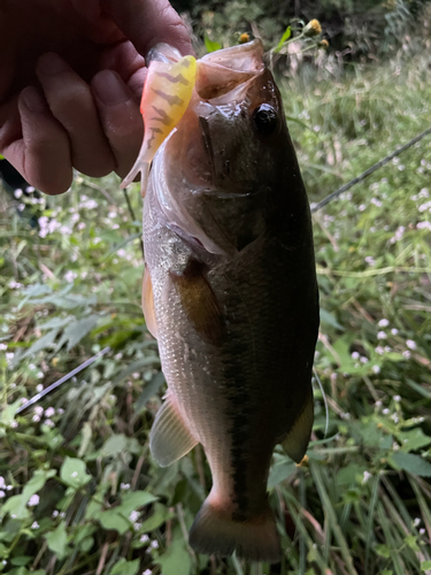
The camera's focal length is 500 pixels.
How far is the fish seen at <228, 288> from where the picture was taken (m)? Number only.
0.255
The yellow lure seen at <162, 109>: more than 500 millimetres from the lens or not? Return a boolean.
false
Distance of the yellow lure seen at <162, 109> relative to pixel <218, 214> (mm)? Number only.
55
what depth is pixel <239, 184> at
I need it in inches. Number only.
9.6
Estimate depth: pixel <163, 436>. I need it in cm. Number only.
30.1
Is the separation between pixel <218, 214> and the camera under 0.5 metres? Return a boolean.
true
